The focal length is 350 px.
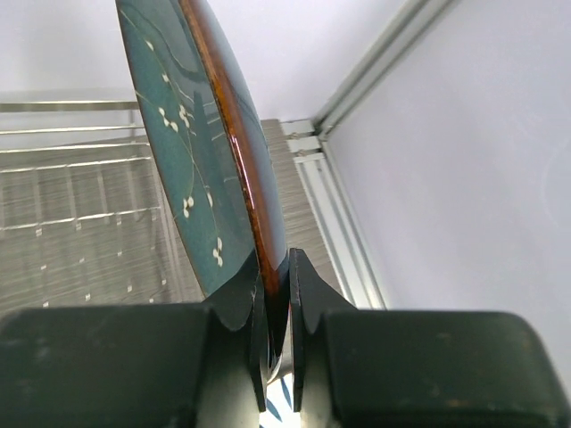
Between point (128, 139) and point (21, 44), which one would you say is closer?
point (21, 44)

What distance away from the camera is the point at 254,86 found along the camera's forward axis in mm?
426

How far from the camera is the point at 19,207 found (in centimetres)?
36.5

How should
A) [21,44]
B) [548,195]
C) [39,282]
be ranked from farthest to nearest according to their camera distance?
[39,282]
[548,195]
[21,44]

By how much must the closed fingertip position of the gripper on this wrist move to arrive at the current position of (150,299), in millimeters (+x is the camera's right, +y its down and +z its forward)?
(-148, 77, 235)

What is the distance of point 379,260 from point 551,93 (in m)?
0.313

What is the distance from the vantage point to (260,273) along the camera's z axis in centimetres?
10.9

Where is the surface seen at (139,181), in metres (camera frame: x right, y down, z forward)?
(-0.177, -0.039, 0.419)

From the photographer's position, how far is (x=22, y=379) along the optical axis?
0.098 ft

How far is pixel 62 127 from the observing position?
366 millimetres

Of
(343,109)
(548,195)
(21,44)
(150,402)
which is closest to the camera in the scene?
(150,402)

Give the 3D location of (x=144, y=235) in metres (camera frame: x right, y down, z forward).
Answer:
(-0.165, 0.026, 0.403)

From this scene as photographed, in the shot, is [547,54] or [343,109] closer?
[547,54]

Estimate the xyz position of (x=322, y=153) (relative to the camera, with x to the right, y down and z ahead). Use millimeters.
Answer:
(57, -95, 556)

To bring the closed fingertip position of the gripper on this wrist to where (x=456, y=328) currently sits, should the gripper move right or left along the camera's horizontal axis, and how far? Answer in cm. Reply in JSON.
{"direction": "right", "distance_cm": 1.9}

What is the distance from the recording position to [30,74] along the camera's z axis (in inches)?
11.52

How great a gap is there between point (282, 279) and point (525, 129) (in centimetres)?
32.3

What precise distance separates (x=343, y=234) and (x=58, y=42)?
400 mm

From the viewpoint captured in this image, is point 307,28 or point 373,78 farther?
point 373,78

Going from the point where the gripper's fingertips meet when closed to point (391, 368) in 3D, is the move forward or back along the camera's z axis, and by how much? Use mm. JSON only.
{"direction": "back", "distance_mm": 119}

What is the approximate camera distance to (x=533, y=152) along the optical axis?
0.321 meters

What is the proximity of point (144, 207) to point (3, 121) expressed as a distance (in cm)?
15.4

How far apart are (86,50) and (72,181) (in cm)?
16.1

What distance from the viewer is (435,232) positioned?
17.30 inches

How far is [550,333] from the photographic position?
344 mm

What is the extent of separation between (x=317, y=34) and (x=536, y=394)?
1.321 feet

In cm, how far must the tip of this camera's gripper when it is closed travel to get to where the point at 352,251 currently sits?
38.9
